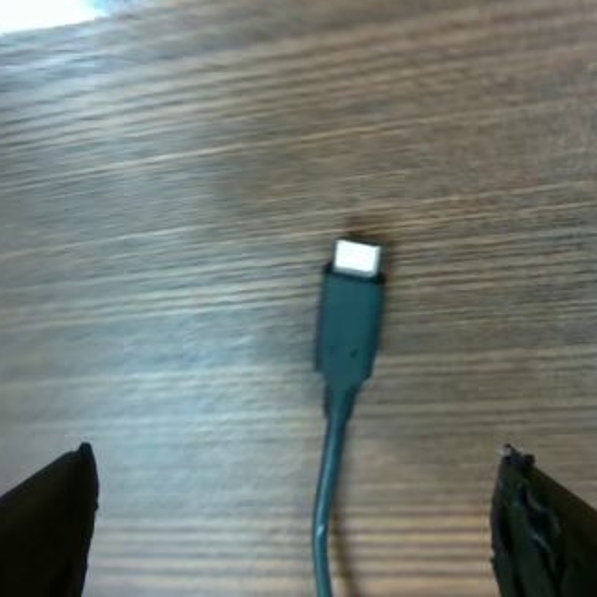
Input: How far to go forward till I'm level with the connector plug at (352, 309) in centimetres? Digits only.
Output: 3
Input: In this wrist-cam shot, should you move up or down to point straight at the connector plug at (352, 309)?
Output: up
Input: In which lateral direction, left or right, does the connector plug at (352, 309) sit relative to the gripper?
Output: right
